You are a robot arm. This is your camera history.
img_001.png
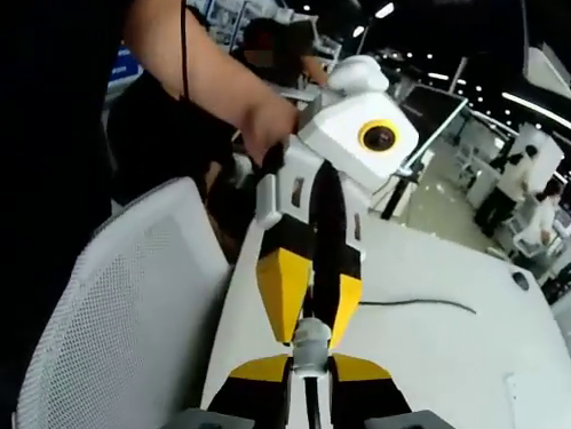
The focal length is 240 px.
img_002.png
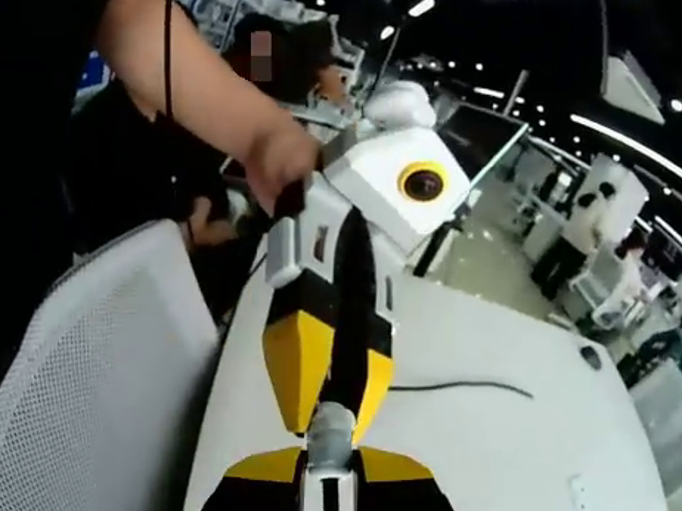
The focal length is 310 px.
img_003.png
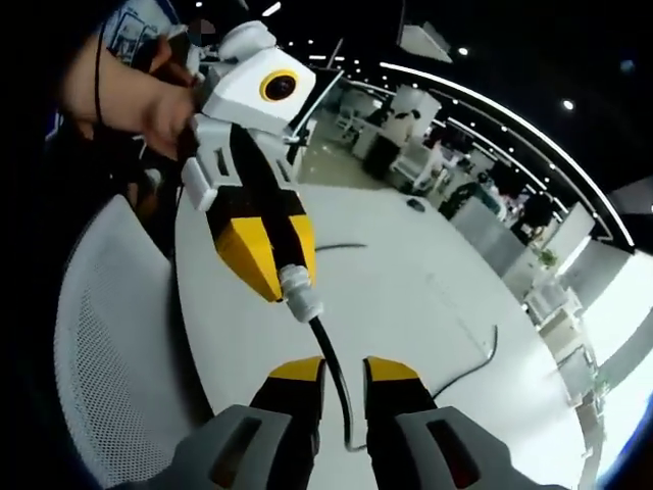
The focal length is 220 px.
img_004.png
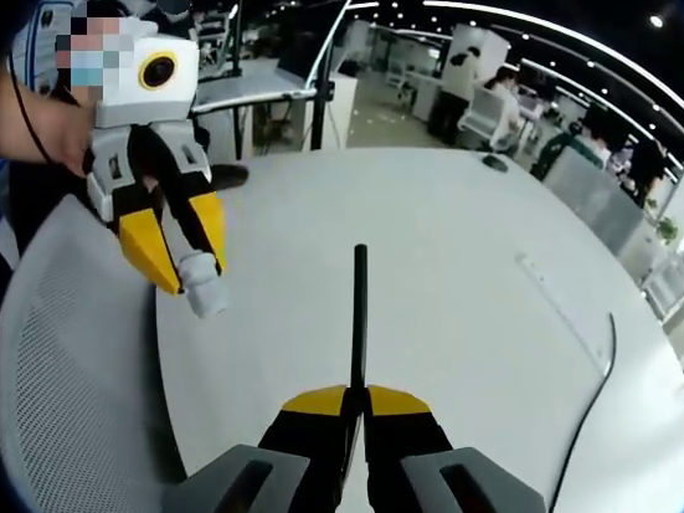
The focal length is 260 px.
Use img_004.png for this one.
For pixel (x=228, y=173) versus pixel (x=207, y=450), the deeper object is pixel (x=228, y=173).
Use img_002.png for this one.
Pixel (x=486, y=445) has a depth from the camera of 351 millimetres.
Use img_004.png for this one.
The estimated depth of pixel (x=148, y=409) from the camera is 187 millimetres.
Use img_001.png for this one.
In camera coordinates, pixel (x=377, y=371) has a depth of 77 millimetres.
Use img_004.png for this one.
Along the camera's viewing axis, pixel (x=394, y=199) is 489 millimetres out.
